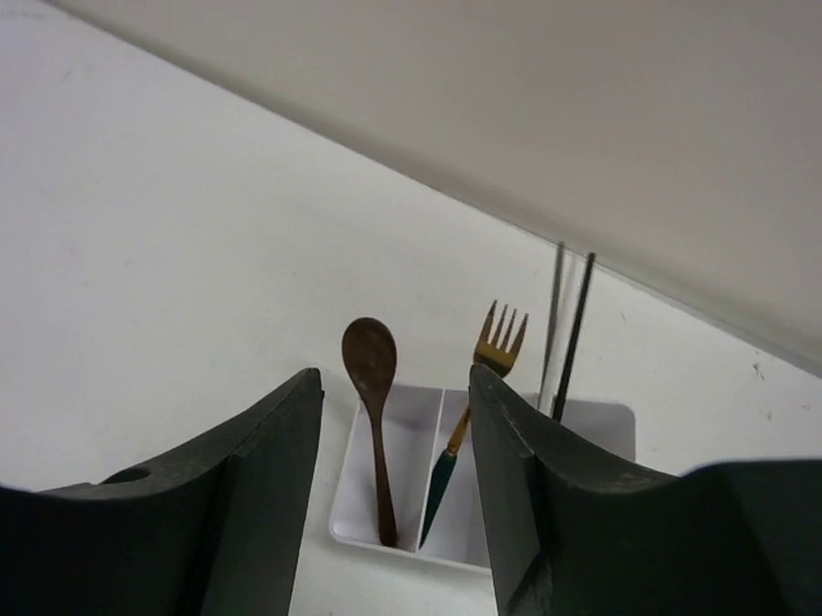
(1) If the gripper swept sideways toward the gold fork at x=495, y=353, which of its sides, left or right, would the gripper reach first, as seen from the camera?
Solution: Left.
(2) If the dark chopstick at x=569, y=365 were pushed a little toward the left edge of the frame, would it get farther from the centre?
Solution: No.
